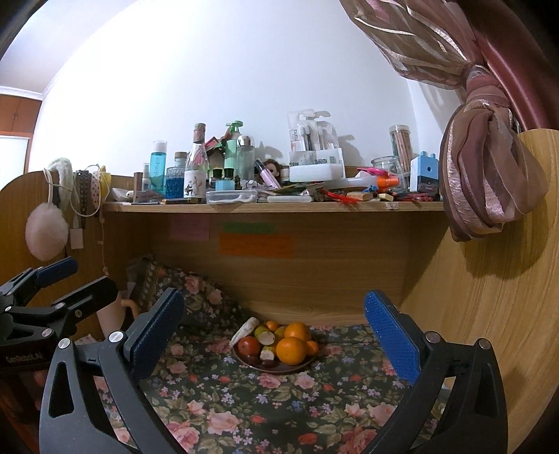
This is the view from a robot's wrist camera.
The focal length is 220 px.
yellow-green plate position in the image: Can't see any yellow-green plate
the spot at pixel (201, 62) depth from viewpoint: 54 centimetres
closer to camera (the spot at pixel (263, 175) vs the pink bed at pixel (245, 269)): No pink bed in this image
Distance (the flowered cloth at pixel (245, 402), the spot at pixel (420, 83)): 81 centimetres
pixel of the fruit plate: (279, 366)
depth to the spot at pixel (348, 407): 25 centimetres
